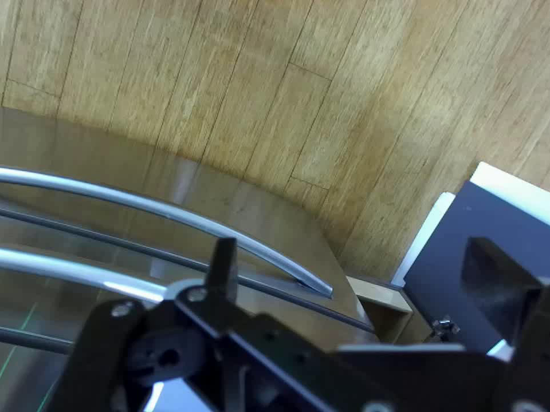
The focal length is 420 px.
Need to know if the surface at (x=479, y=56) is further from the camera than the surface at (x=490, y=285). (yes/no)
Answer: yes
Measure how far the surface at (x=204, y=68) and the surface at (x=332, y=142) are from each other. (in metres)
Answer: The surface at (x=204, y=68) and the surface at (x=332, y=142) sit about 0.395 meters from each other.
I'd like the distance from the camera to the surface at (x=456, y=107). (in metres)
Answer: The surface at (x=456, y=107) appears at a camera distance of 1.190 meters.
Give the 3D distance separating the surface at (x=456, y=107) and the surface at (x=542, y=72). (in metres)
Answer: The actual distance between the surface at (x=456, y=107) and the surface at (x=542, y=72) is close to 0.258 meters.
